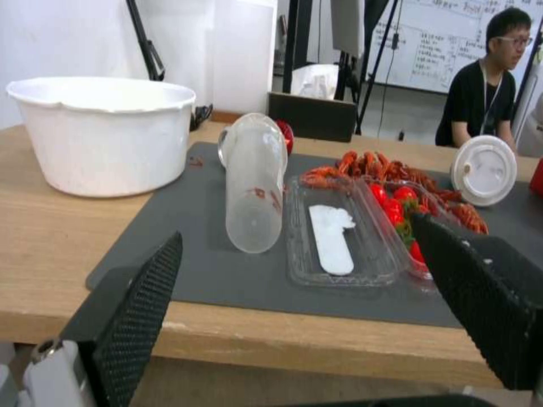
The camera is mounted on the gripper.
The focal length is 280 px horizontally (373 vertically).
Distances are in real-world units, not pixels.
the spot at 357,207 distance from the spot at 439,102	115.0 inches
camera range to the spot at 439,102	107.0 inches
Euclidean the spot at 314,91–the spot at 86,277	25.0 inches
direct distance the spot at 323,250–the spot at 535,307	9.4 inches
the spot at 183,112 camera depth	15.0 inches
farther from camera (the spot at 357,207 vs the spot at 86,277)	the spot at 357,207
the spot at 314,91 depth estimate	29.1 inches
